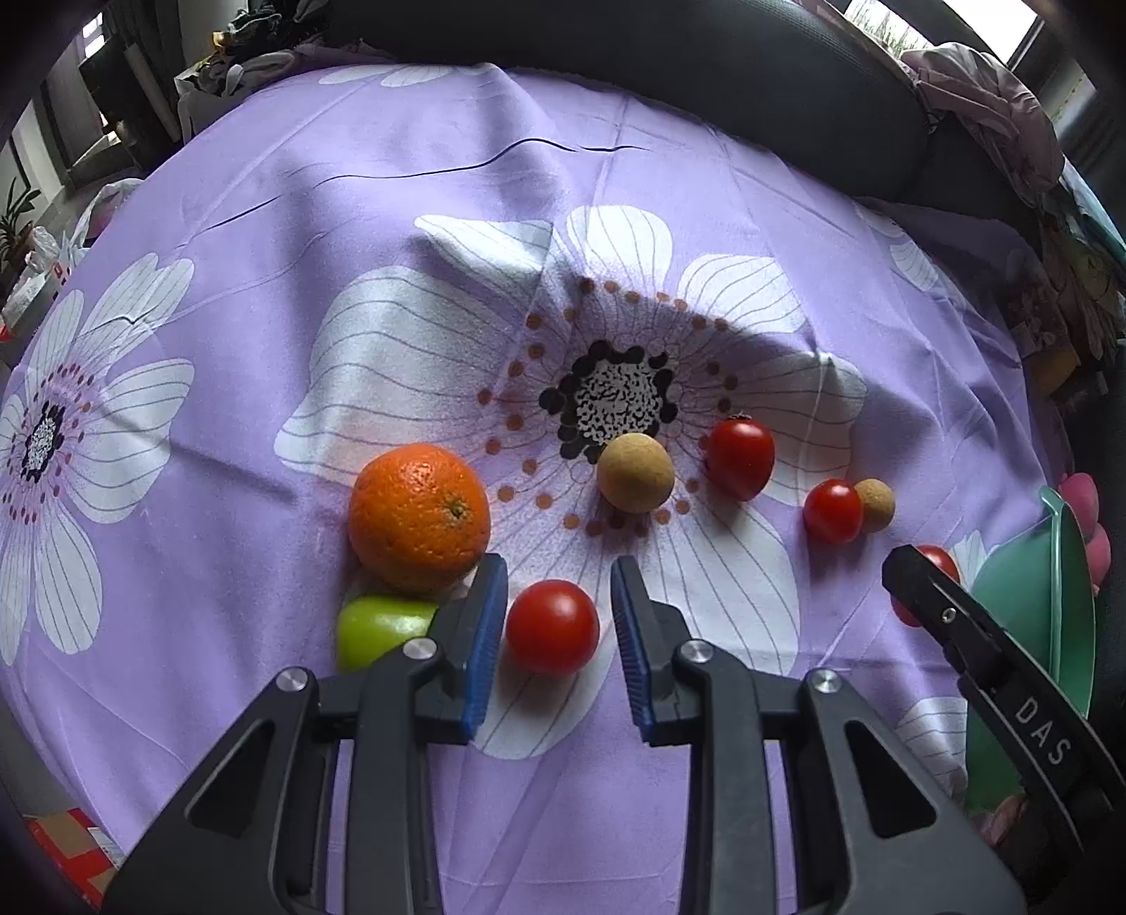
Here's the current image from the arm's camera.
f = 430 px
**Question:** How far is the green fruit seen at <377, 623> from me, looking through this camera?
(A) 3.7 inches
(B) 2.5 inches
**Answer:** A

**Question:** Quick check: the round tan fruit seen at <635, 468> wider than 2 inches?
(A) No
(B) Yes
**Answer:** A

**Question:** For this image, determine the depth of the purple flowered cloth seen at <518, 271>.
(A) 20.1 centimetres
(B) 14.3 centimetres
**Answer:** B

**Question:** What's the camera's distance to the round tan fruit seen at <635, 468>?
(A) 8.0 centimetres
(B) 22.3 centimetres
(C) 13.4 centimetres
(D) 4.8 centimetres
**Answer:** C

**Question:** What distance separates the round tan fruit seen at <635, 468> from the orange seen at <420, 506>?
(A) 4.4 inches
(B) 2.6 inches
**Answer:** B

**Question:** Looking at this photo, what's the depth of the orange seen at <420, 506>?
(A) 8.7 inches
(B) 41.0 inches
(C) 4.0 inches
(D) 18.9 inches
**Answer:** C

